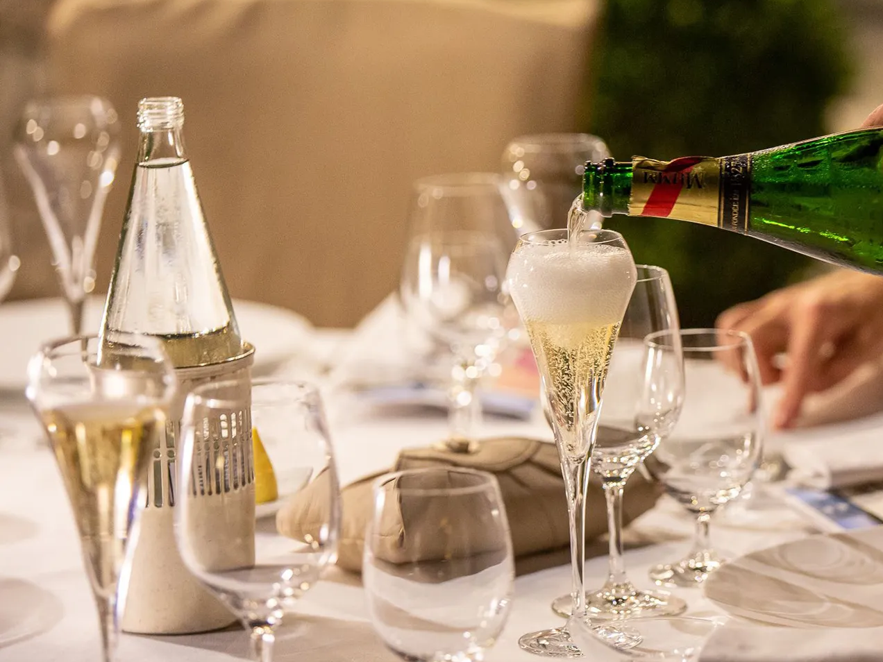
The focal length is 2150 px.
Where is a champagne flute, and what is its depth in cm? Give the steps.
Location: (570, 363)
Edge pixels: (567, 654), (579, 234)
Span in the image = sqrt((579 - 567)**2 + (654 - 234)**2) = 420 px
Actual span ~ 21.8 cm
Depth = focal length * actual span / span in the image = 2150 * 21.8 / 420 = 111.6 cm
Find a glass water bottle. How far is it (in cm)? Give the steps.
Location: (198, 354)
Edge pixels: (164, 98), (198, 631)
Span in the image = sqrt((198 - 164)**2 + (631 - 98)**2) = 534 px
Actual span ~ 27.9 cm
Depth = focal length * actual span / span in the image = 2150 * 27.9 / 534 = 112.3 cm
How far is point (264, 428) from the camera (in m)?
1.028
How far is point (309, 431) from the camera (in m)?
1.011
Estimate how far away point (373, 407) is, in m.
1.516
